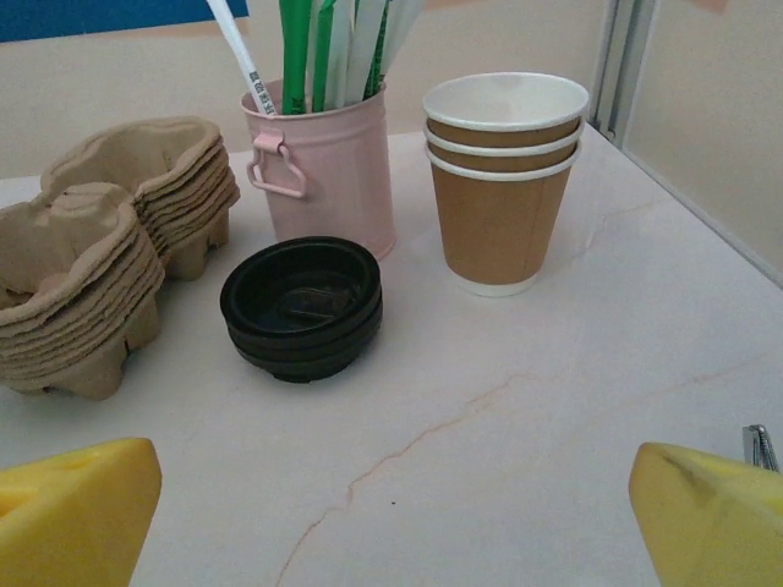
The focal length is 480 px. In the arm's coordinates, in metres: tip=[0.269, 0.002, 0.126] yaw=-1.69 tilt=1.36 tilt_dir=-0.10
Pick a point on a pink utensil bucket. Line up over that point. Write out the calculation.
Pink utensil bucket: at (319, 165)
Where the gripper would land: below the picture
Offset right in the picture: about -0.048 m
Offset up in the picture: about 0.221 m
Picture right, in the arm's axes = (cos(yaw), sin(yaw)) = (cos(-1.69), sin(-1.69)) = (-0.119, -0.993)
Picture up, in the arm's axes = (-sin(yaw), cos(yaw)) = (0.993, -0.119)
Move = offset right * picture right + offset up * picture up = -0.048 * (-0.119, -0.993) + 0.221 * (0.993, -0.119) = (0.225, 0.021) m
Goal = tip + move = (0.269, 0.002) + (0.225, 0.021) = (0.494, 0.023) m
Length of the move = sqrt(0.225^2 + 0.021^2) = 0.226 m
Already lined up (within 0.02 m)? 0.226 >= 0.02, so no
